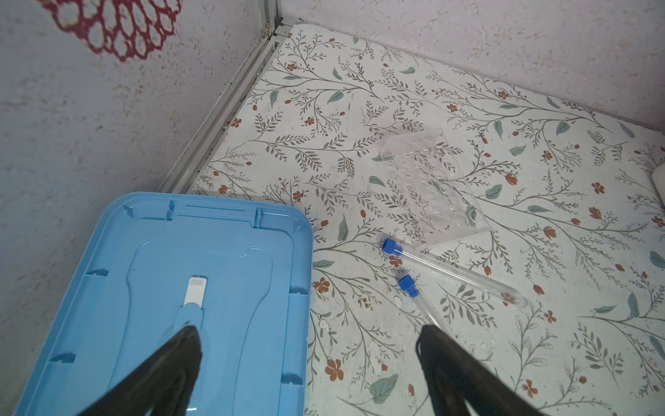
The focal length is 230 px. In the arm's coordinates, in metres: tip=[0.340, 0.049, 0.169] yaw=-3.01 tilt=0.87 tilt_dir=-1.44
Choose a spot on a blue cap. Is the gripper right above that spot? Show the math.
Blue cap: pixel (407, 285)
Where the gripper would land: (309, 324)
Error right in the picture ≈ 0.105 m
Error up in the picture ≈ 0.034 m
Picture right, in the arm's axes = (cos(yaw), sin(yaw)) = (cos(-3.01), sin(-3.01)) = (-0.991, -0.131)
Picture up, in the arm's axes = (-sin(yaw), cos(yaw)) = (0.131, -0.991)
Move = error right × picture right + error up × picture up = 0.105 × (-0.991, -0.131) + 0.034 × (0.131, -0.991) = (-0.100, -0.047) m
New position = tip + move = (0.340, 0.049) + (-0.100, -0.047) = (0.240, 0.002) m
Length of the move = √((-0.100)² + (-0.047)²) = 0.110 m
Lined up (within 0.02 m)? 0.110 ≥ 0.02, so no
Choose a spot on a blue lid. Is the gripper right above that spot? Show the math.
Blue lid: pixel (162, 239)
Where the gripper would land: (309, 324)
Error right in the picture ≈ -0.167 m
Error up in the picture ≈ 0.084 m
Picture right, in the arm's axes = (cos(yaw), sin(yaw)) = (cos(-3.01), sin(-3.01)) = (-0.991, -0.131)
Picture up, in the arm's axes = (-sin(yaw), cos(yaw)) = (0.131, -0.991)
Move = error right × picture right + error up × picture up = -0.167 × (-0.991, -0.131) + 0.084 × (0.131, -0.991) = (0.177, -0.061) m
New position = tip + move = (0.340, 0.049) + (0.177, -0.061) = (0.517, -0.012) m
Length of the move = √(0.177² + (-0.061)²) = 0.187 m
Lined up (within 0.02 m)? 0.187 ≥ 0.02, so no
